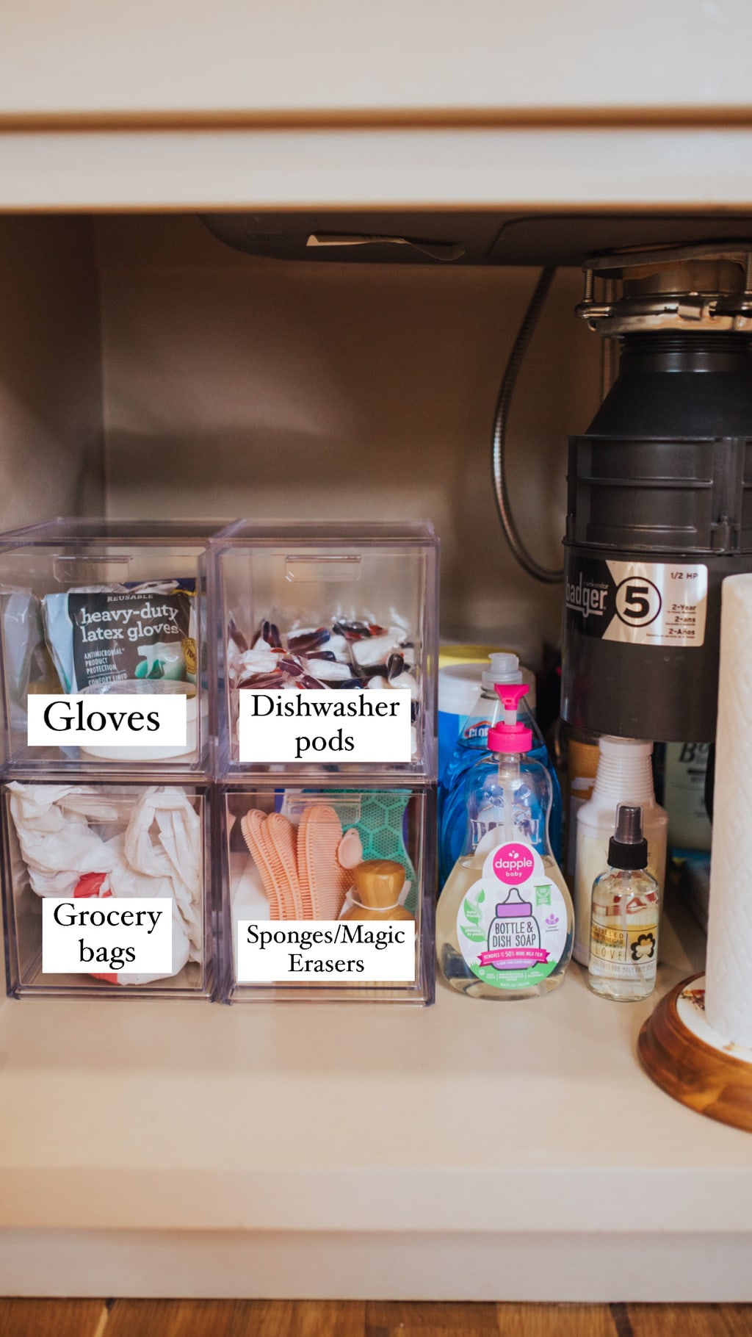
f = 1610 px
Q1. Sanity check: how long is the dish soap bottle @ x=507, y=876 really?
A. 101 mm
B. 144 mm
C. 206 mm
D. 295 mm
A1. C

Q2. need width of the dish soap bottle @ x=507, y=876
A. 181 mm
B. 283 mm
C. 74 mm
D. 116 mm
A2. C

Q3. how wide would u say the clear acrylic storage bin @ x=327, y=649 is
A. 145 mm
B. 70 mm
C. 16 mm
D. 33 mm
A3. A

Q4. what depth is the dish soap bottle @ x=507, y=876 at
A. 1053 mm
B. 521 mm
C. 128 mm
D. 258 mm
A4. A

